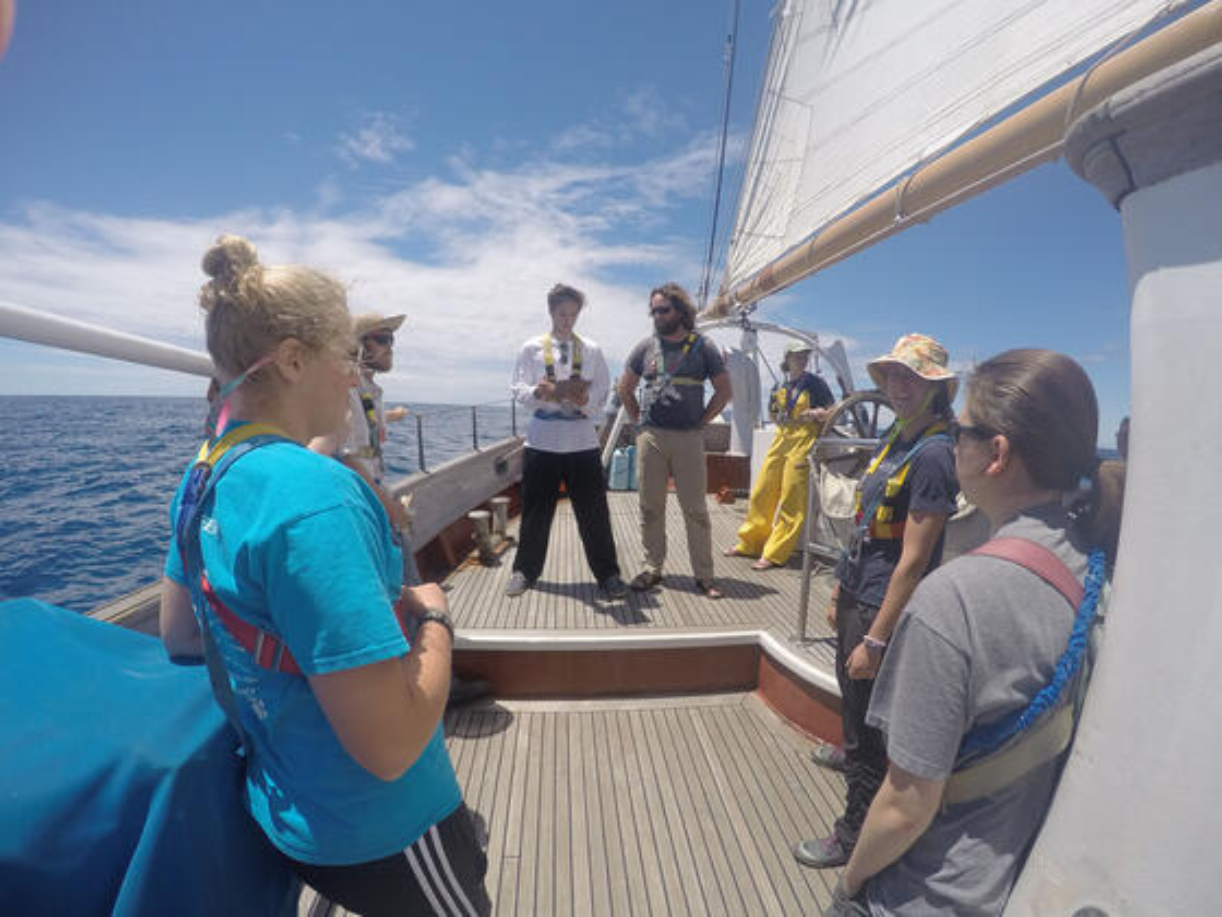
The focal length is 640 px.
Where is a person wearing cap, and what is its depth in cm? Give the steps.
Pixel: (887, 562)
Edges: (825, 867), (930, 339)
Span in the image = √((930 - 825)² + (867 - 339)²) = 538 px
Actual span ≈ 167.5 cm
Distance from the camera = focal length · actual span / span in the image = 640 · 167.5 / 538 = 199.3 cm
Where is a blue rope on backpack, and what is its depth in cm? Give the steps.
Pixel: (1059, 675)
Edges: (961, 758), (1105, 564)
Span in the image = √((1105 - 961)² + (758 - 564)²) = 242 px
Actual span ≈ 40.1 cm
Distance from the camera = focal length · actual span / span in the image = 640 · 40.1 / 242 = 106.0 cm
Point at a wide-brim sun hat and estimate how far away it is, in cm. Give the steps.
Pixel: (917, 361)
Edges: (867, 363), (956, 374)
Span in the image = √((956 - 867)² + (374 - 363)²) = 90 px
Actual span ≈ 27.7 cm
Distance from the camera = focal length · actual span / span in the image = 640 · 27.7 / 90 = 197.0 cm
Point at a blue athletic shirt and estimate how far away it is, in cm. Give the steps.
Pixel: (328, 623)
Edges: (271, 444), (354, 859)
Span in the image = √((354 - 271)² + (859 - 444)²) = 423 px
Actual span ≈ 64.3 cm
Distance from the camera = focal length · actual span / span in the image = 640 · 64.3 / 423 = 97.3 cm
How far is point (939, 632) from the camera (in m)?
1.081
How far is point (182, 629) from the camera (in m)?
1.241
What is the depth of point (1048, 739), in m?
1.077
